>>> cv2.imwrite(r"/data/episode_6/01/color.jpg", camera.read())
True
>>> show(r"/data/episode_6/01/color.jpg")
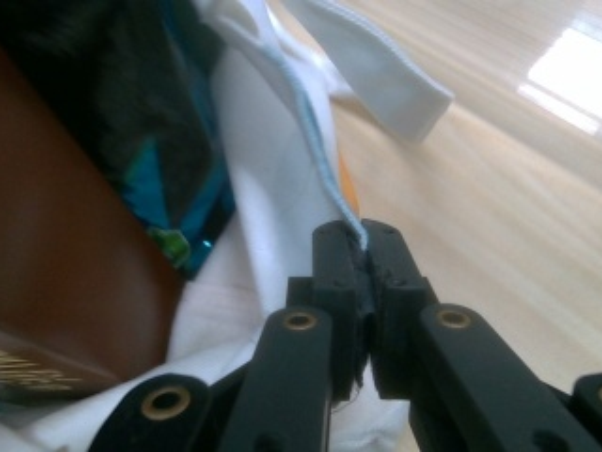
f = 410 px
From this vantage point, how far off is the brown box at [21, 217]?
9.3cm.
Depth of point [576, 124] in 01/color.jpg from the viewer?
21.5cm.
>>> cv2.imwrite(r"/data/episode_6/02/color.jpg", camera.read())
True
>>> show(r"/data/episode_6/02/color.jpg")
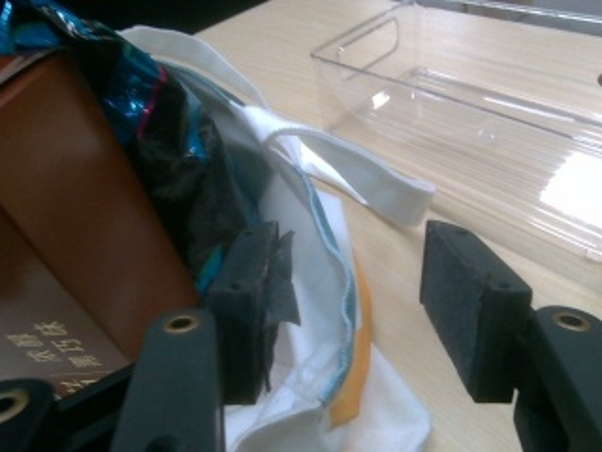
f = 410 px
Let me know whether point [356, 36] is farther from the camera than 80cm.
No.
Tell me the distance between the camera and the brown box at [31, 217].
9.7cm.
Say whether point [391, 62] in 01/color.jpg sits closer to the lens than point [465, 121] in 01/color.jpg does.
Yes.
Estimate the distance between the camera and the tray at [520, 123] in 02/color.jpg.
22.9cm.
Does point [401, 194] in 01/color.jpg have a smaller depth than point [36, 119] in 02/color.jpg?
No.
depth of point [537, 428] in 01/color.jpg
4.7cm.
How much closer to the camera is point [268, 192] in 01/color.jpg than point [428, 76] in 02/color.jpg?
30.6cm.
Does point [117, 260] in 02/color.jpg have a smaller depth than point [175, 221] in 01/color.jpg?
Yes.
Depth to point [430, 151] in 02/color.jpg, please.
31.6cm.
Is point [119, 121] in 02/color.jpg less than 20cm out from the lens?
Yes.
